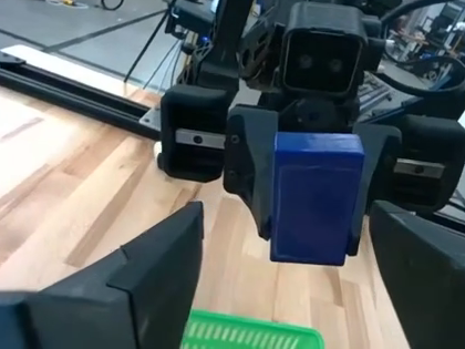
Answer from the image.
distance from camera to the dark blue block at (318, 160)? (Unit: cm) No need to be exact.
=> The camera sees the dark blue block at (318, 160) at a depth of 14 cm.
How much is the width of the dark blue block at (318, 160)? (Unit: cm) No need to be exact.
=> The dark blue block at (318, 160) is approximately 3 cm in width.
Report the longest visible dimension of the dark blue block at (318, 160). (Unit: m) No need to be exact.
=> From one end to the other, the dark blue block at (318, 160) is roughly 0.06 m.
